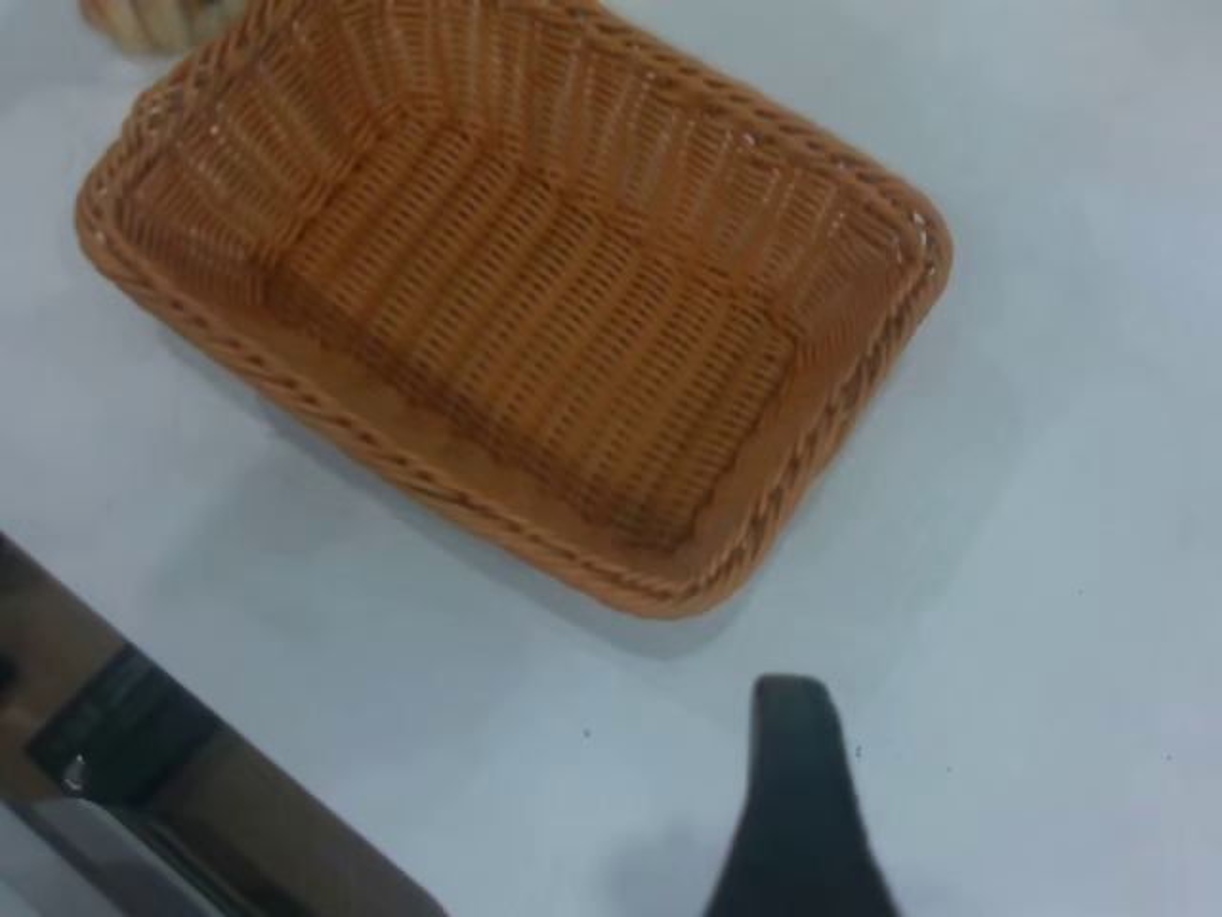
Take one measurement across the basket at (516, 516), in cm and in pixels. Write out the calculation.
Actual span: about 29.1 cm
Opposite edges: (209, 45), (832, 453)
Span in pixels = sqrt((832 - 209)^2 + (453 - 45)^2) = 745 px
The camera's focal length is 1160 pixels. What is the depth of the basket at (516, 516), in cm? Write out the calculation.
Depth = focal length * actual span / span in pixels = 1160 * 29.1 / 745 = 45.3 cm
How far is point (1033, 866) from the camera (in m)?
0.46
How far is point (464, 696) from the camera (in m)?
0.48
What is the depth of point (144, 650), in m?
0.48
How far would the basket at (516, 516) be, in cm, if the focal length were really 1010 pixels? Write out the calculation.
Depth = focal length * actual span / span in pixels = 1010 * 29.1 / 745 = 39.5 cm
